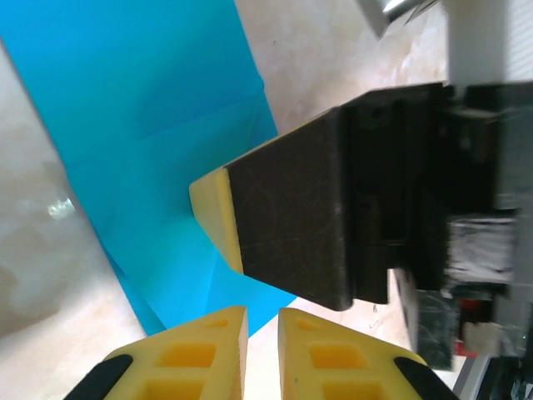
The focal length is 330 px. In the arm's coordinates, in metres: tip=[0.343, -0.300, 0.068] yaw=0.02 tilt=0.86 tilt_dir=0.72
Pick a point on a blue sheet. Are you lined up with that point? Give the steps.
Blue sheet: at (145, 89)
Where the gripper would land, going straight down: (180, 292)
Gap right in the image: about -0.017 m
Gap up in the image: about 0.078 m
Image right, in the arm's axes = (cos(yaw), sin(yaw)) = (cos(0.02), sin(0.02)) = (1.000, 0.020)
Image up, in the arm's axes = (-sin(yaw), cos(yaw)) = (-0.020, 1.000)
Move = gap right * image right + gap up * image up = -0.017 * (1.000, 0.020) + 0.078 * (-0.020, 1.000) = (-0.019, 0.078) m
Goal = tip + move = (0.343, -0.300) + (-0.019, 0.078) = (0.324, -0.222) m
Length of the move = sqrt((-0.019)^2 + 0.078^2) = 0.080 m
Lined up (within 0.02 m)? 0.080 >= 0.02, so no
